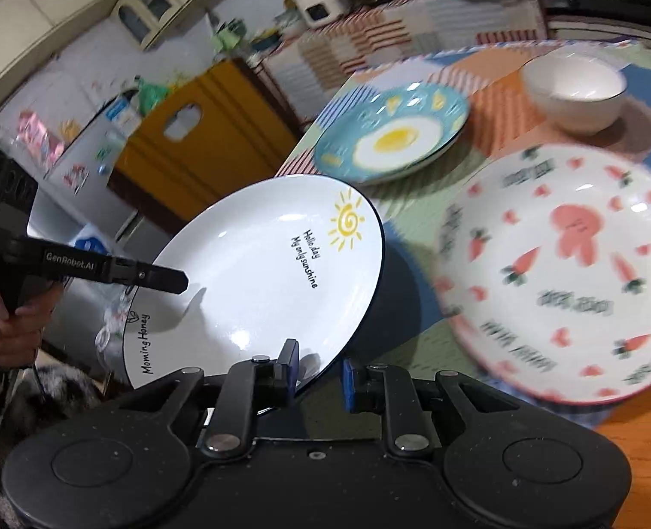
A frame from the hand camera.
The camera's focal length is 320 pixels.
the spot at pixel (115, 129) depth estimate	999 mm
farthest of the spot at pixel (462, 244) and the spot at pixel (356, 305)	the spot at pixel (462, 244)
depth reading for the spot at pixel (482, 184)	230 mm
